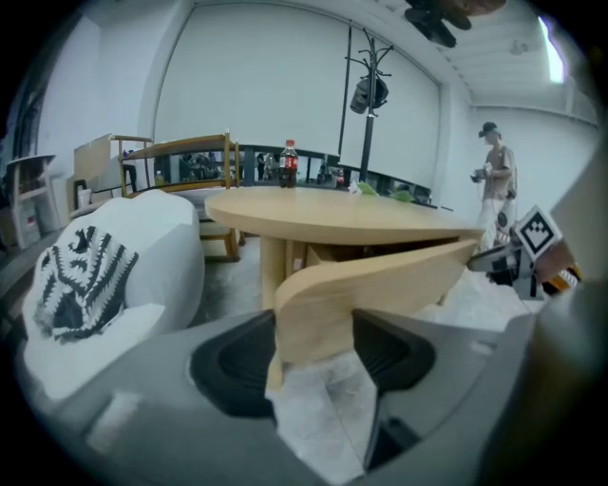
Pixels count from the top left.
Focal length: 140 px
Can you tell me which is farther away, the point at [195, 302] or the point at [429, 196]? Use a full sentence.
In this photo, of the point at [195, 302] and the point at [429, 196], the more distant one is the point at [429, 196].

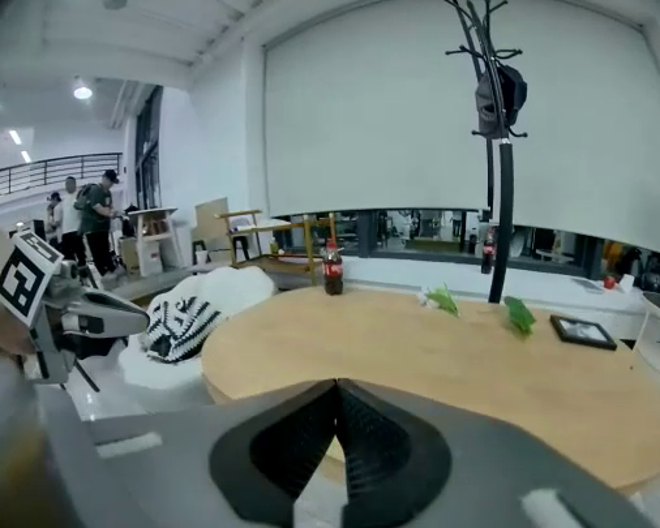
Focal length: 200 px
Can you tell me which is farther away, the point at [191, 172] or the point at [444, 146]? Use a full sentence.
In this photo, of the point at [191, 172] and the point at [444, 146], the more distant one is the point at [191, 172].

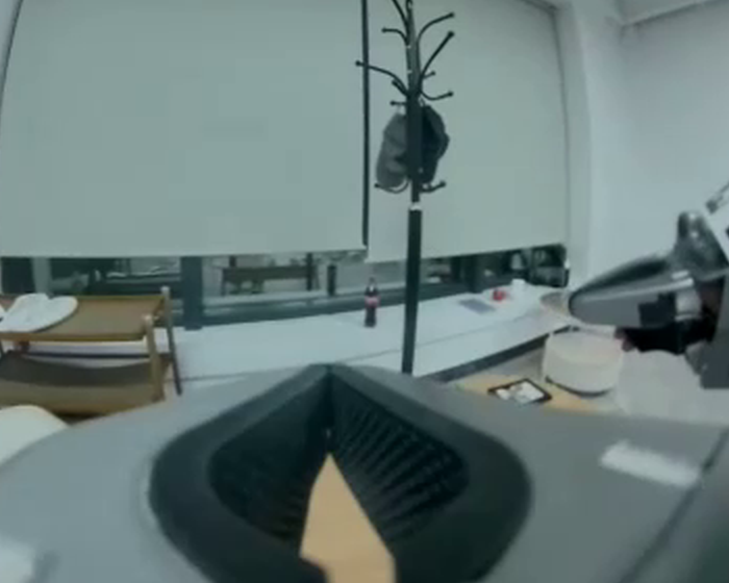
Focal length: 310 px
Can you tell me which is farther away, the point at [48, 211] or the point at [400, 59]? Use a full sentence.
In this photo, of the point at [48, 211] and the point at [400, 59], the more distant one is the point at [400, 59].

